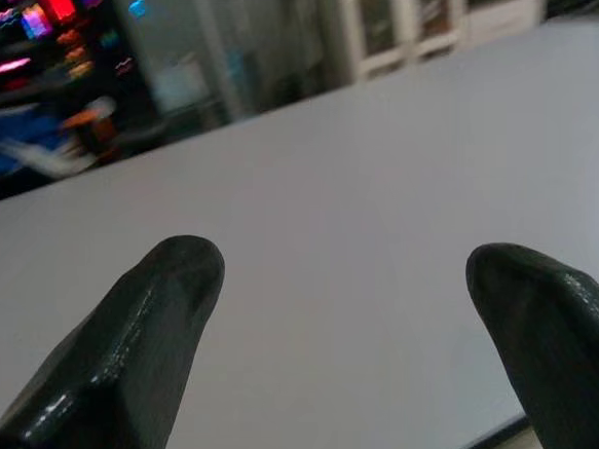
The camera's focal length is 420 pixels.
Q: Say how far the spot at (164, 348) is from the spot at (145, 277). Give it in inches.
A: Approx. 0.5 in
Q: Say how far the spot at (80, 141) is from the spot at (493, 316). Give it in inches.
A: Approx. 37.1 in
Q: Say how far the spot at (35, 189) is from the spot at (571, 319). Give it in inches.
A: Approx. 38.8 in
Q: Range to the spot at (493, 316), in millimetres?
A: Approx. 92 mm
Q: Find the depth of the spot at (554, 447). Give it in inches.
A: Approx. 2.8 in
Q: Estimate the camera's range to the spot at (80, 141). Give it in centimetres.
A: Approx. 87.2 cm
